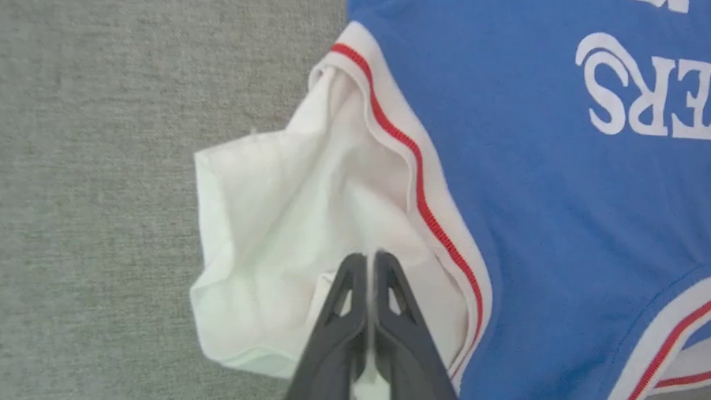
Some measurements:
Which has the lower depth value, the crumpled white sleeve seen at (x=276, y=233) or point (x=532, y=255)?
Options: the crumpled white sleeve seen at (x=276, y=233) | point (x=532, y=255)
the crumpled white sleeve seen at (x=276, y=233)
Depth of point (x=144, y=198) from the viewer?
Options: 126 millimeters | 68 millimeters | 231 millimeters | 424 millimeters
126 millimeters
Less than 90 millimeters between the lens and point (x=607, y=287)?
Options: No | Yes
No
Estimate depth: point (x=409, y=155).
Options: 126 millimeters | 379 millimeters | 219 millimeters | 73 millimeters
126 millimeters
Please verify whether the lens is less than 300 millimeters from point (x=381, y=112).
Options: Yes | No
Yes
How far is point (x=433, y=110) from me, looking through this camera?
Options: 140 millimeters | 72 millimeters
140 millimeters
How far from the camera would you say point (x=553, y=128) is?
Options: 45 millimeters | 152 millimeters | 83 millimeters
152 millimeters
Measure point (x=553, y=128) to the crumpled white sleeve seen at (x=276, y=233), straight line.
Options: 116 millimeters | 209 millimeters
116 millimeters
